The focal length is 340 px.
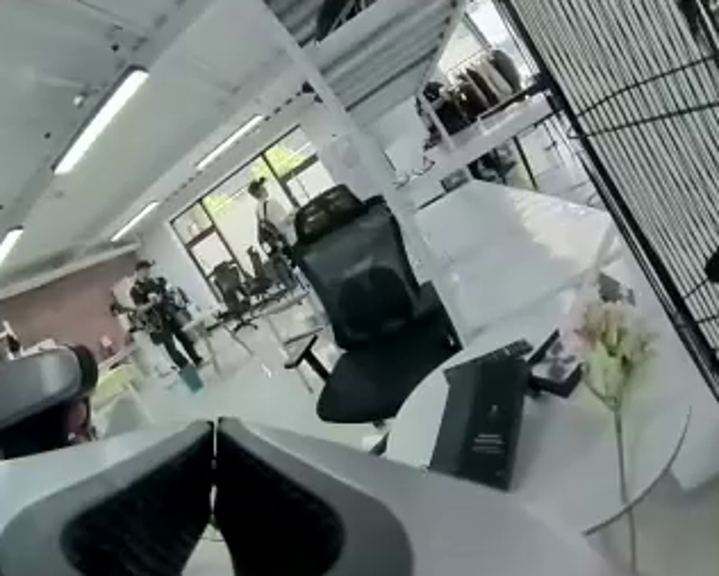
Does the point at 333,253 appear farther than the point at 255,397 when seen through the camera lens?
No

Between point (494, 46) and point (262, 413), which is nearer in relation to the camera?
point (262, 413)

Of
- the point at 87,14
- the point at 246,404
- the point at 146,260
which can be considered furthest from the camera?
the point at 146,260

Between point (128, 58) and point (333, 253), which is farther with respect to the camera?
point (128, 58)

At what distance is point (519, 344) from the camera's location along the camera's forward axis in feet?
2.361

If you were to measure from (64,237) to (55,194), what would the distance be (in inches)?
49.25

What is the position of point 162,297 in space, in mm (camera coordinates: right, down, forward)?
(-2482, 161, 3909)

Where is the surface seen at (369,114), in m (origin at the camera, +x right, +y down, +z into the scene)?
(0.120, -1.111, 2.152)

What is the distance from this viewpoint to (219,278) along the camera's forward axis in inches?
172.79

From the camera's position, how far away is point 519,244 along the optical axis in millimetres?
1276

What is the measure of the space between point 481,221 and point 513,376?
129.0cm

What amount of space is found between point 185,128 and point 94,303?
2850 millimetres

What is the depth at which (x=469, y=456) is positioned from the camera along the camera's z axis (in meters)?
0.489

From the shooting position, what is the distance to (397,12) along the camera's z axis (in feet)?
2.821

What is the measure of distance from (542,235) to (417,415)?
2.801 ft

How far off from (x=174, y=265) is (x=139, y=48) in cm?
306.1

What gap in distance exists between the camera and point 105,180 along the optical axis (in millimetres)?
3293

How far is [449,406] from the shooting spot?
1.858ft

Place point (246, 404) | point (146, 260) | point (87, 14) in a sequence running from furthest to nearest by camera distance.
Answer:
1. point (146, 260)
2. point (246, 404)
3. point (87, 14)

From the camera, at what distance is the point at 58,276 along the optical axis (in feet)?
11.797

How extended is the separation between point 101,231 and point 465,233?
484.1 centimetres

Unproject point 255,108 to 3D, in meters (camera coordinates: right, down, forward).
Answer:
(-1.259, -2.438, 4.120)

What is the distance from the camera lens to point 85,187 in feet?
10.097
